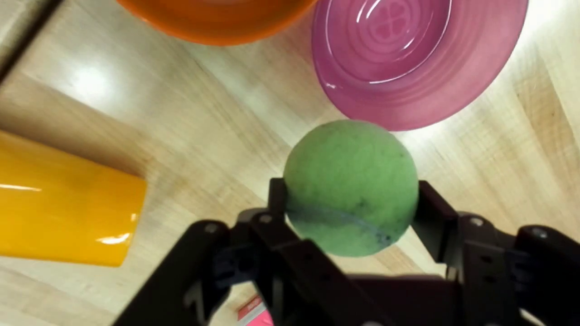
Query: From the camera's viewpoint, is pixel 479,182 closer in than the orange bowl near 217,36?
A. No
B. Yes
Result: A.
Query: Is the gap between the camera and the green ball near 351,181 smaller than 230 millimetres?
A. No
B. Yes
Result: B.
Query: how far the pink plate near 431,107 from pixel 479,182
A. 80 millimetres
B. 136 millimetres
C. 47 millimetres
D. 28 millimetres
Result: B.
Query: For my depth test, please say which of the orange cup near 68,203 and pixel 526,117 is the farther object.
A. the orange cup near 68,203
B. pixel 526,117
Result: B.
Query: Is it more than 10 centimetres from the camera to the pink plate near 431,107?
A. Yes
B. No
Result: A.
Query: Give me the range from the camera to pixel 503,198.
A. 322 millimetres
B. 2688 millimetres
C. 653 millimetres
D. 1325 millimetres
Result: A.
